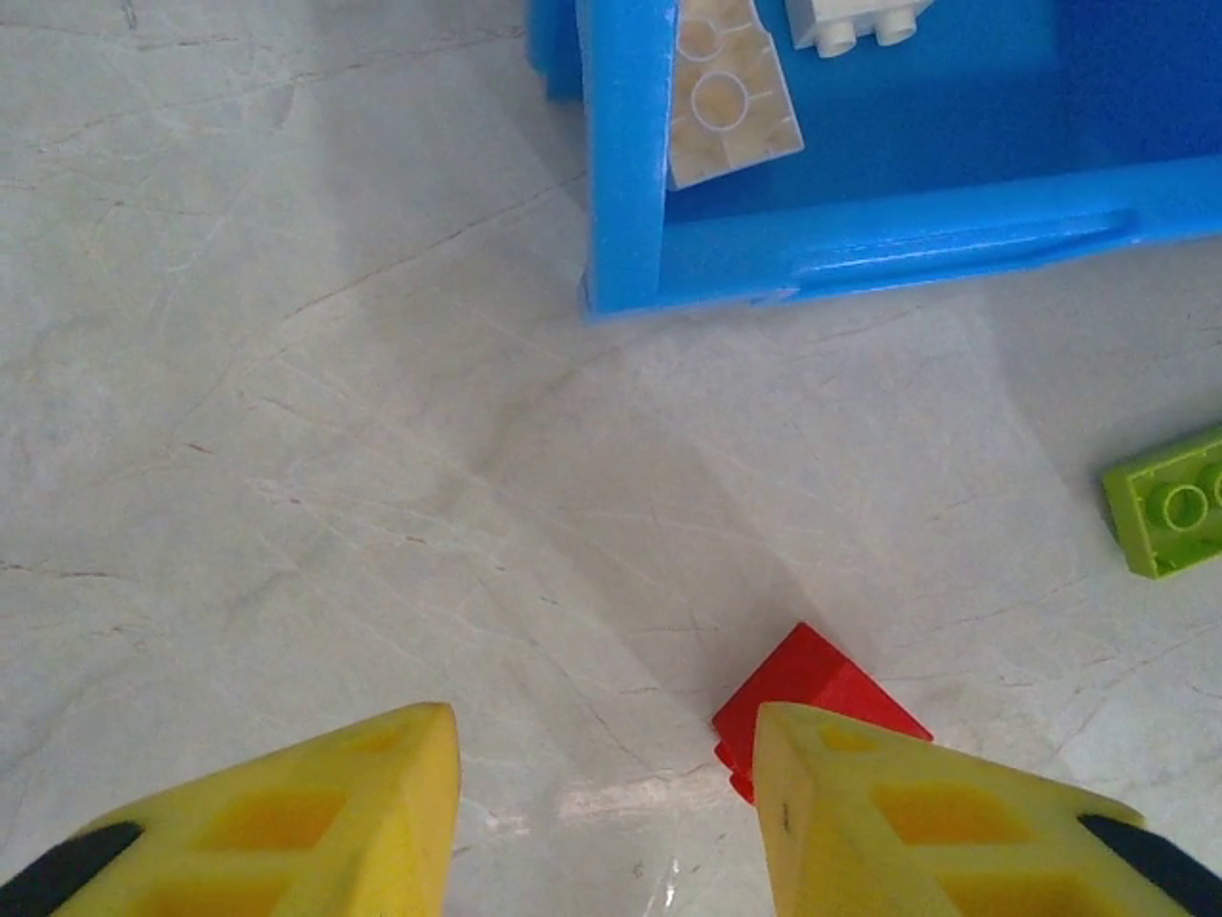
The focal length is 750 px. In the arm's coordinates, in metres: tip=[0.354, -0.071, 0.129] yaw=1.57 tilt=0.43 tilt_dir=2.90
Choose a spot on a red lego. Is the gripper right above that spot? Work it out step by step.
Red lego: at (804, 669)
Going straight down, the gripper lands at: (557, 577)
Error right in the picture ≈ 0.062 m
Error up in the picture ≈ -0.022 m
Picture right, in the arm's axes = (cos(yaw), sin(yaw)) = (cos(1.57), sin(1.57)) = (0.001, 1.000)
Picture up, in the arm's axes = (-sin(yaw), cos(yaw)) = (-1.000, 0.001)
Move = error right * picture right + error up * picture up = 0.062 * (0.001, 1.000) + (-0.022) * (-1.000, 0.001) = (0.022, 0.062) m
Target = tip + move = (0.354, -0.071) + (0.022, 0.062) = (0.376, -0.009) m
Distance to move = sqrt(0.022^2 + 0.062^2) = 0.066 m
Lined up (within 0.02 m)? 0.066 >= 0.02, so no
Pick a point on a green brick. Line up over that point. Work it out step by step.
Green brick: at (1165, 495)
Going straight down, the gripper lands at: (557, 577)
Error right in the picture ≈ 0.165 m
Error up in the picture ≈ 0.021 m
Picture right, in the arm's axes = (cos(yaw), sin(yaw)) = (cos(1.57), sin(1.57)) = (0.001, 1.000)
Picture up, in the arm's axes = (-sin(yaw), cos(yaw)) = (-1.000, 0.001)
Move = error right * picture right + error up * picture up = 0.165 * (0.001, 1.000) + 0.021 * (-1.000, 0.001) = (-0.021, 0.165) m
Target = tip + move = (0.354, -0.071) + (-0.021, 0.165) = (0.333, 0.094) m
Distance to move = sqrt((-0.021)^2 + 0.165^2) = 0.166 m
Lined up to begin with (within 0.02 m)? 0.166 >= 0.02, so no
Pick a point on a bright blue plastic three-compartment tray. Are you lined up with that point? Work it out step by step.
Bright blue plastic three-compartment tray: at (1033, 132)
Going straight down, the gripper lands at: (557, 577)
Error right in the picture ≈ 0.127 m
Error up in the picture ≈ 0.119 m
Picture right, in the arm's axes = (cos(yaw), sin(yaw)) = (cos(1.57), sin(1.57)) = (0.001, 1.000)
Picture up, in the arm's axes = (-sin(yaw), cos(yaw)) = (-1.000, 0.001)
Move = error right * picture right + error up * picture up = 0.127 * (0.001, 1.000) + 0.119 * (-1.000, 0.001) = (-0.119, 0.127) m
Target = tip + move = (0.354, -0.071) + (-0.119, 0.127) = (0.235, 0.056) m
Distance to move = sqrt((-0.119)^2 + 0.127^2) = 0.174 m
Lined up (within 0.02 m)? 0.174 >= 0.02, so no
